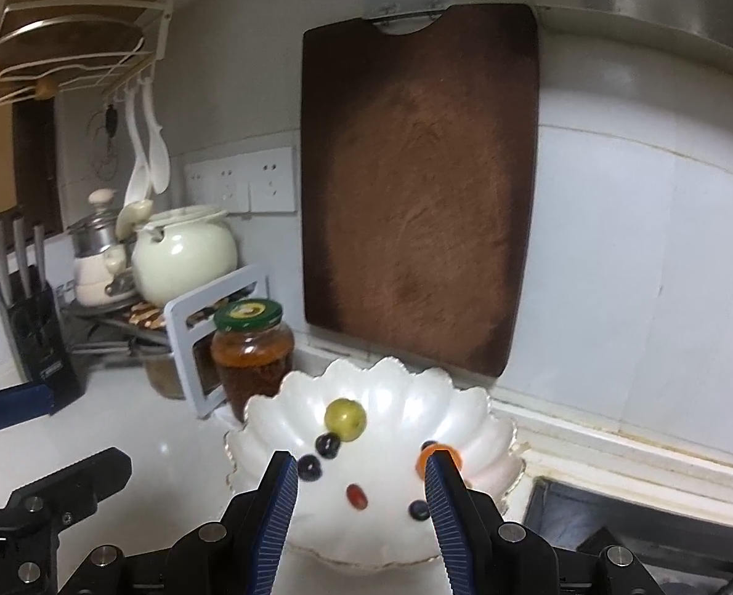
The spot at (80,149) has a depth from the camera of 22 inches.
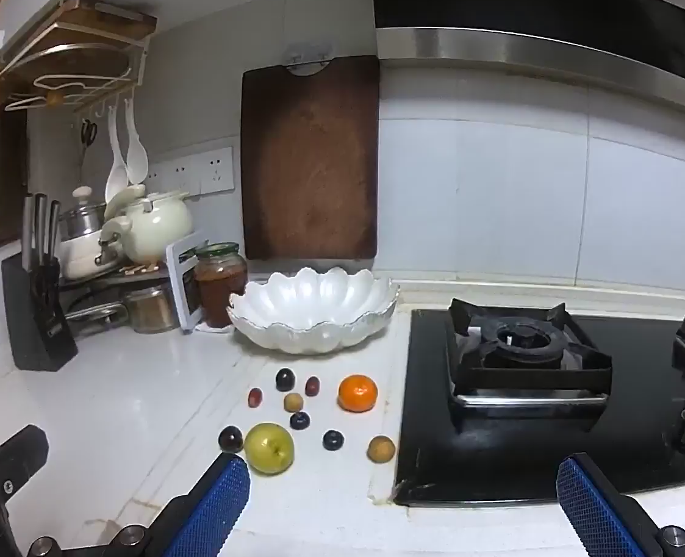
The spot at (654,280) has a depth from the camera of 24 inches.
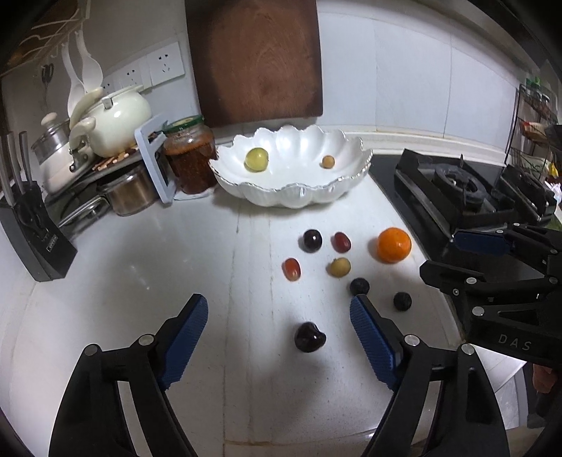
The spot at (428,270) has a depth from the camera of 5 inches.
